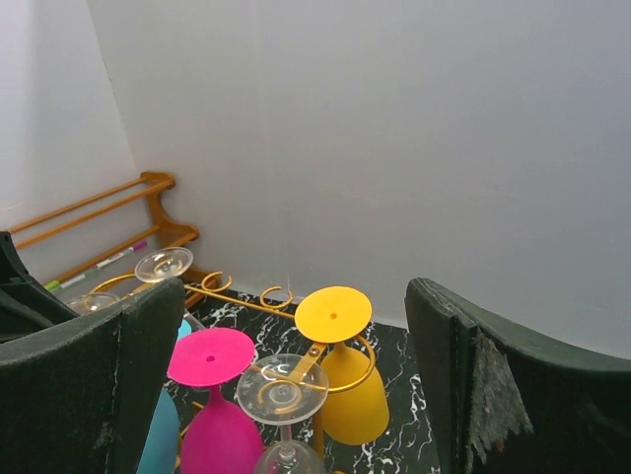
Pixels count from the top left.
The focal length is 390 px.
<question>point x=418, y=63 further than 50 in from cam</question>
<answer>No.</answer>
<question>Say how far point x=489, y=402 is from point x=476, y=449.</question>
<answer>0.6 in.</answer>
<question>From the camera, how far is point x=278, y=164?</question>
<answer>32.0 in.</answer>
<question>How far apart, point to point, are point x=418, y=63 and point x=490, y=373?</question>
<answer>25.1 in.</answer>
